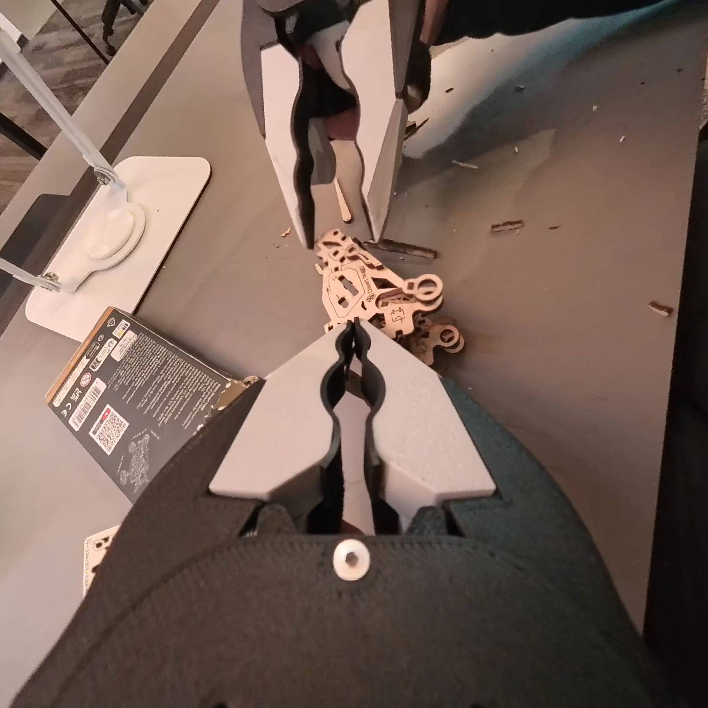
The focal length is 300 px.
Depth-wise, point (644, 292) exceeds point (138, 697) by 13 centimetres.
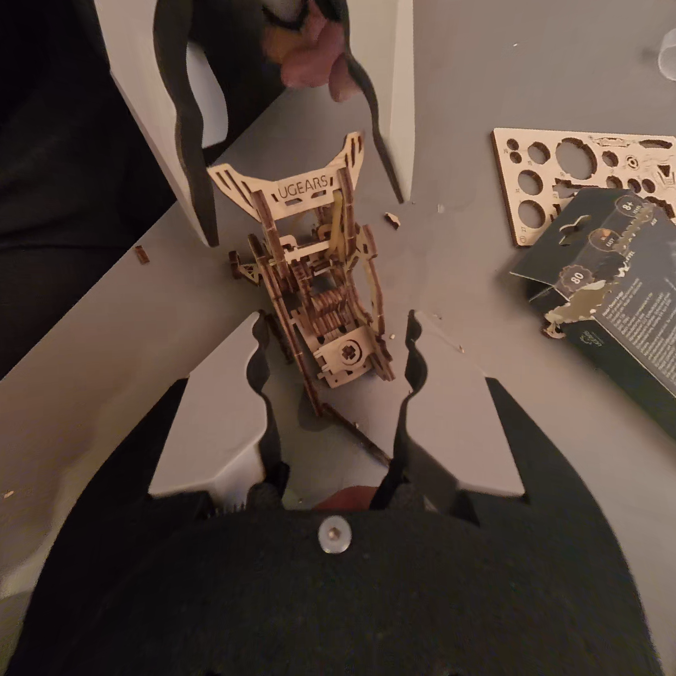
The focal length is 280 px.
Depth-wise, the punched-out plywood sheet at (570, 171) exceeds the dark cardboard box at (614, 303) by 5 centimetres.
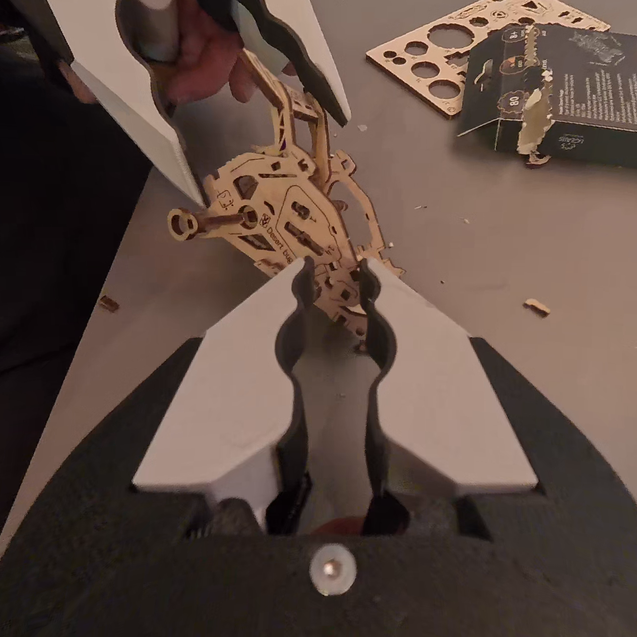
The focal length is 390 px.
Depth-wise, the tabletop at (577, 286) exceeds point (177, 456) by 12 centimetres.
